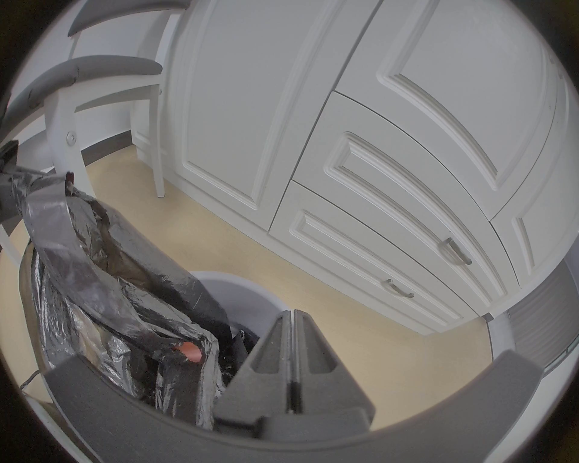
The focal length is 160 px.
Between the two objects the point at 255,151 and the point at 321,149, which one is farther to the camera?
the point at 255,151

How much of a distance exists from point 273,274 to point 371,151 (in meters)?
0.390

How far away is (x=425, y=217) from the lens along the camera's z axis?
242 millimetres

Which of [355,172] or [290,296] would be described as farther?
[290,296]

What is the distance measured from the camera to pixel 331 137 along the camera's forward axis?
237 mm

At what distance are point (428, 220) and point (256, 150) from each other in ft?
1.240

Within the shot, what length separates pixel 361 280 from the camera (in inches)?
16.18

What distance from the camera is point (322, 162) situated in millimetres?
270

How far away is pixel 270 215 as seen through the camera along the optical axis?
40.1 centimetres

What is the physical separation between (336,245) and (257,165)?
0.262 m

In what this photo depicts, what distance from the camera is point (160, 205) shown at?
1.472 feet

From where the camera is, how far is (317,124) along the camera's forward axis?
0.762 ft

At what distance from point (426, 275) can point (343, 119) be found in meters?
0.399

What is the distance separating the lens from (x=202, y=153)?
36.3 cm

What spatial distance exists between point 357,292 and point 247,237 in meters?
0.393

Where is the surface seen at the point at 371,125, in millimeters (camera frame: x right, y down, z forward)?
(130, -168, 201)

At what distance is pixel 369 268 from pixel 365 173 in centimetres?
24.0

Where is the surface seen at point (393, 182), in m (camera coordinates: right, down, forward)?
(0.183, -0.088, 0.238)

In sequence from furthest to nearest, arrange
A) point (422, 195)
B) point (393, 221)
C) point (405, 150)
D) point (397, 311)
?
1. point (397, 311)
2. point (393, 221)
3. point (422, 195)
4. point (405, 150)

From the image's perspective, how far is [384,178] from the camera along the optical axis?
0.241 m

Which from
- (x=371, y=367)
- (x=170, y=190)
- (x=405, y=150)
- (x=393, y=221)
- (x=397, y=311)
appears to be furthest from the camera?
(x=170, y=190)

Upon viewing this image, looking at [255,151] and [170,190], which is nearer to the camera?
[255,151]

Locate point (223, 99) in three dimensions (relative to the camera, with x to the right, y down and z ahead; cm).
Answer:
(-14.2, -28.4, 25.5)
